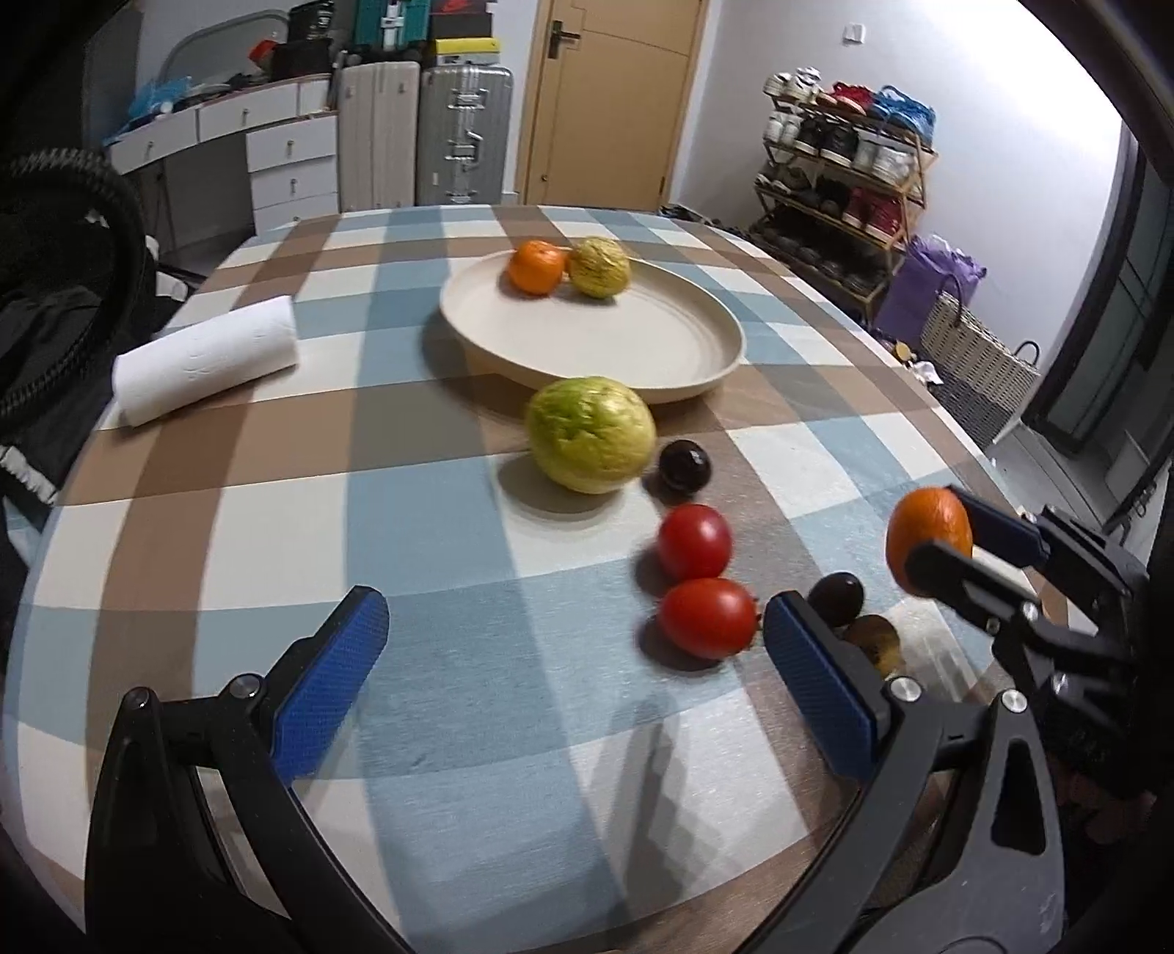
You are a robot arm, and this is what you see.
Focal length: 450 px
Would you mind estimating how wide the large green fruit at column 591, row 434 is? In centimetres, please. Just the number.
5.9
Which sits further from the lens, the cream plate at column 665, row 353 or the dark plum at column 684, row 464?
cream plate
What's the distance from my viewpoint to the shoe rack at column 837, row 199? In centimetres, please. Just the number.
142.9
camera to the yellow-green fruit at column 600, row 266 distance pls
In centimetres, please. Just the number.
34.9
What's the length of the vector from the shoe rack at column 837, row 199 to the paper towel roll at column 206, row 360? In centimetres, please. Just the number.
208.5
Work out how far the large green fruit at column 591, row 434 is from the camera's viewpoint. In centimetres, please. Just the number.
19.4
